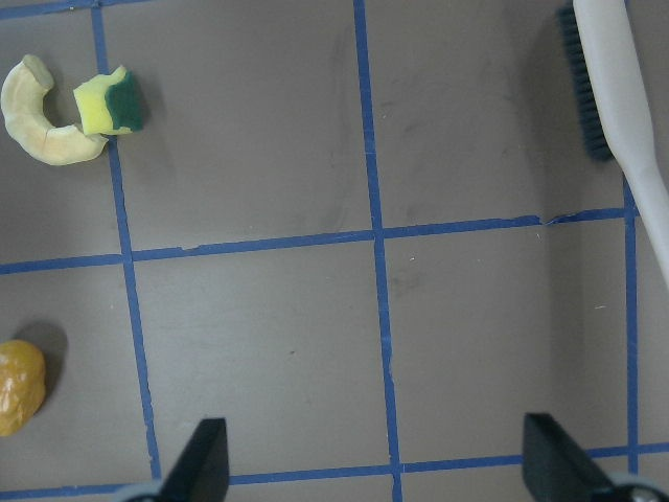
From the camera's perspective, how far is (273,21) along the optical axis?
44.3 centimetres

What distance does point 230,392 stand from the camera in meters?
0.487

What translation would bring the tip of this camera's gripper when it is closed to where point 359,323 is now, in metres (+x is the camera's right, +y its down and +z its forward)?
(0.007, 0.015, 0.316)

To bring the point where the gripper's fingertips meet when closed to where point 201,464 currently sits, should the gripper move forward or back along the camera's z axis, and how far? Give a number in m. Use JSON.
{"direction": "back", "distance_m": 0.042}

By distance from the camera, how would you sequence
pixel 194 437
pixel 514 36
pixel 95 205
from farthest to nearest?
pixel 95 205, pixel 514 36, pixel 194 437

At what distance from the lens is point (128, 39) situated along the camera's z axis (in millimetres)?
449

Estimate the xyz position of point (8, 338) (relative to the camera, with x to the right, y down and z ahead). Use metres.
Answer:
(-0.335, 0.091, 0.485)

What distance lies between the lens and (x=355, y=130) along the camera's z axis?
453mm

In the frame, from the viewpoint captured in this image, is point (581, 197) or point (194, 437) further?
point (581, 197)

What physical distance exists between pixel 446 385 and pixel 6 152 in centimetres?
48.6

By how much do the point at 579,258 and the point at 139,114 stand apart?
17.32 inches

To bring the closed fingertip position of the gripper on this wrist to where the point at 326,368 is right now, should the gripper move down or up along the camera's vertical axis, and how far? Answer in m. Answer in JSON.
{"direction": "down", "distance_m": 0.060}

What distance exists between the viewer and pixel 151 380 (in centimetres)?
48.7

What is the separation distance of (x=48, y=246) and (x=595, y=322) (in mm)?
540

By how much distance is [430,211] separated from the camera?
1.512ft

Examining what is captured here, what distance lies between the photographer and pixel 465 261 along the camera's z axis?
0.466m

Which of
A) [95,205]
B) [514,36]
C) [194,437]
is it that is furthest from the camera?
[95,205]

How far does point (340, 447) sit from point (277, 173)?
28.2 centimetres

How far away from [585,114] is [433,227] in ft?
0.571

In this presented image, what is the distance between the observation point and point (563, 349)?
473 millimetres

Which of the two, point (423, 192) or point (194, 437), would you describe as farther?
point (423, 192)

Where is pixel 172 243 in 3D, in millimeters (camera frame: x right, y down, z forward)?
(-163, -4, 470)

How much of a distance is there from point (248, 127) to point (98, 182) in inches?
6.11

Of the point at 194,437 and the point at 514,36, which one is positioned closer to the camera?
the point at 194,437

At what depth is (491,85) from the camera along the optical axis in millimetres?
445

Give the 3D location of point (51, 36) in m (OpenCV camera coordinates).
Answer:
(-0.271, -0.199, 0.450)

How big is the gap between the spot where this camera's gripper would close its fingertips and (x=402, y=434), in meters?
0.356
